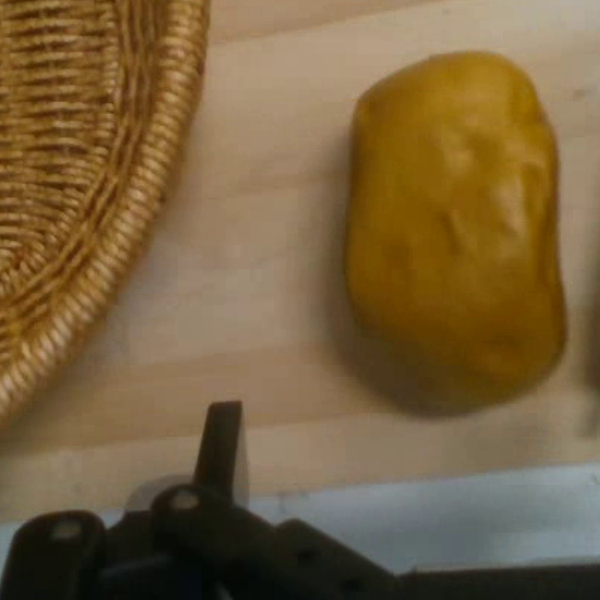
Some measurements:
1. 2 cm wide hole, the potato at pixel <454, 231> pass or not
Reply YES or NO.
NO
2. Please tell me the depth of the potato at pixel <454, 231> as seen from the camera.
8.7 in
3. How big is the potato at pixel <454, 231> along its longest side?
3.7 in
